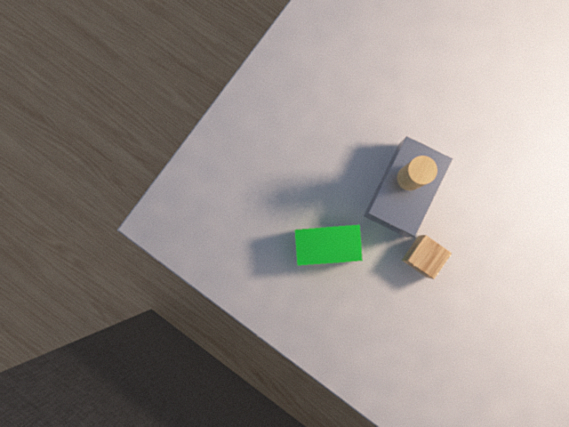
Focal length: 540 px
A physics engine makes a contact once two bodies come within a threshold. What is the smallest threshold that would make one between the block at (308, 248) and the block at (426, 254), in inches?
2.2

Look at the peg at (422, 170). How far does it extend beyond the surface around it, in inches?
2.7

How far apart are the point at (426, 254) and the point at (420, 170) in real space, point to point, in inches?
5.0

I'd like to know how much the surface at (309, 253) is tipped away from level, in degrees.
0

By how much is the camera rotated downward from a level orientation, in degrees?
86

